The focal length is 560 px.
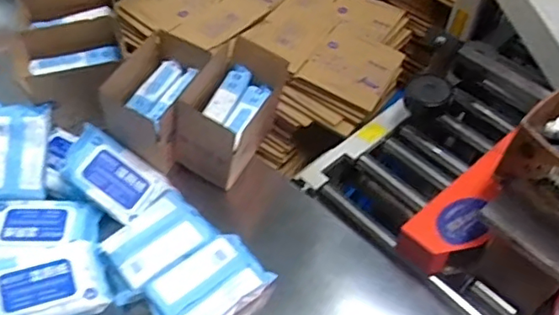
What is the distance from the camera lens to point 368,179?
1.048 m

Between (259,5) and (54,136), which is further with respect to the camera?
(259,5)

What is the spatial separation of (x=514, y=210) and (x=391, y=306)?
8.73 inches

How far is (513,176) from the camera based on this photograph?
0.811 metres

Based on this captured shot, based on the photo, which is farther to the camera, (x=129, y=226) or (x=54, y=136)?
(x=54, y=136)

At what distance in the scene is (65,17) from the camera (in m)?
1.027

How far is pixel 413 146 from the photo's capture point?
1.050 meters

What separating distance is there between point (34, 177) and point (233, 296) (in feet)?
1.237

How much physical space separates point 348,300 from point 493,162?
13.27 inches

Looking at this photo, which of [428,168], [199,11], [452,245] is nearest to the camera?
[452,245]

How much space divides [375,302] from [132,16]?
84.0 cm

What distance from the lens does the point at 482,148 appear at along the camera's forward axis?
3.522ft

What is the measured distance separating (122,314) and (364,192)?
575mm

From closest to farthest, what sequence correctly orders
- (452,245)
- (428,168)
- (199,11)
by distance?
(452,245)
(428,168)
(199,11)

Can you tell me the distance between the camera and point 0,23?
53.59 inches

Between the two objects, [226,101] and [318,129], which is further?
[318,129]

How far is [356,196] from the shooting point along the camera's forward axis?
3.910 feet

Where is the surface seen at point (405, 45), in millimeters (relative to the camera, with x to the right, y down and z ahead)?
(297, -263, 1363)

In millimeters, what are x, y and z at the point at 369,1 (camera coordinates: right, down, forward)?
(218, -381, 1408)

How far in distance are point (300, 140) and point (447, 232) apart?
35.2 cm

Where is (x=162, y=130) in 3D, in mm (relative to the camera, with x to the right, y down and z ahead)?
(-179, -40, 845)

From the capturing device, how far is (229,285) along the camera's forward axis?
0.763 metres

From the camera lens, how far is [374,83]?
112.3 centimetres
